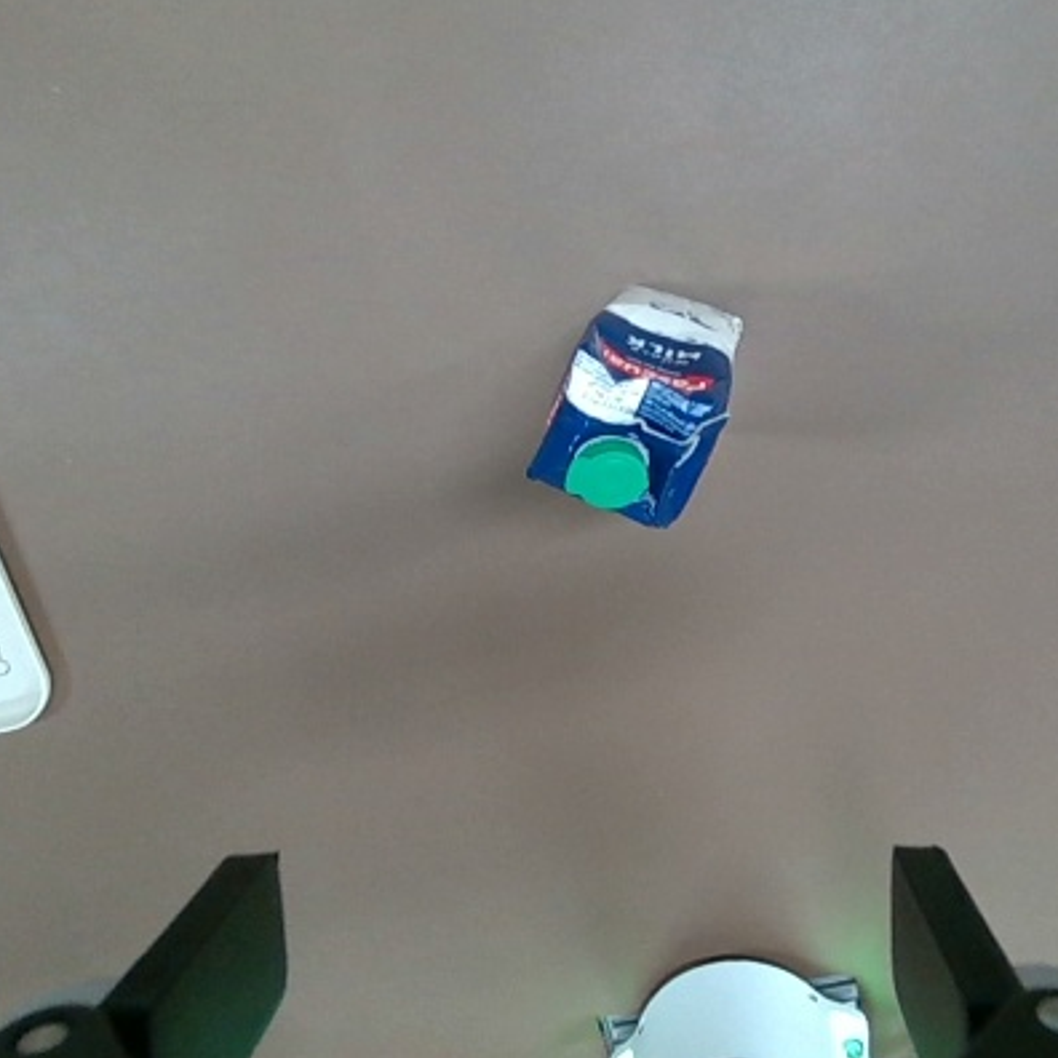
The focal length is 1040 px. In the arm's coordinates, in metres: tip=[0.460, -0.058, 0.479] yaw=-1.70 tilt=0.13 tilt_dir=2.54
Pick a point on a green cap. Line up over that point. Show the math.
Green cap: pixel (605, 474)
Going straight down, the gripper lands at: (664, 469)
Offset right in the image ≈ -0.026 m
Offset up in the image ≈ 0.000 m
Image right, in the arm's axes = (cos(yaw), sin(yaw)) = (cos(-1.70), sin(-1.70)) = (-0.129, -0.992)
Image up, in the arm's axes = (-sin(yaw), cos(yaw)) = (0.992, -0.129)
Move = offset right × image right + offset up × image up = -0.026 × (-0.129, -0.992) + 0.000 × (0.992, -0.129) = (0.003, 0.026) m
New position = tip + move = (0.460, -0.058) + (0.003, 0.026) = (0.463, -0.032) m
Length of the move = √(0.003² + 0.026²) = 0.026 m
Lined up already (within 0.02 m)? 0.026 ≥ 0.02, so no
